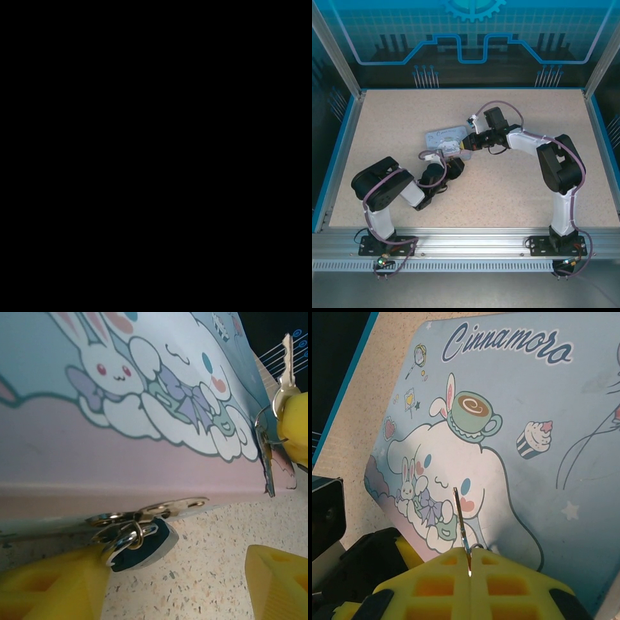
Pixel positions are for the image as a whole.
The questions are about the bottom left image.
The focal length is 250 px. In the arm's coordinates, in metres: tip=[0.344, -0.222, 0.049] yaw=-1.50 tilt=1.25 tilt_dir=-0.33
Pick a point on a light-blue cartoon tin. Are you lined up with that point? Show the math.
Light-blue cartoon tin: pixel (65, 434)
Spot straight below the gripper: (114, 569)
Error right in the image ≈ -0.063 m
Error up in the image ≈ -0.001 m
Image right, in the arm's axes = (cos(yaw), sin(yaw)) = (cos(-1.50), sin(-1.50)) = (0.071, -0.997)
Image up, in the arm's axes = (-sin(yaw), cos(yaw)) = (0.997, 0.071)
Move = error right * image right + error up * image up = -0.063 * (0.071, -0.997) + (-0.001) * (0.997, 0.071) = (-0.005, 0.063) m
Goal = tip + move = (0.344, -0.222) + (-0.005, 0.063) = (0.339, -0.159) m
Distance to move = sqrt((-0.005)^2 + 0.063^2) = 0.063 m
Lined up (within 0.02 m)? 0.063 >= 0.02, so no
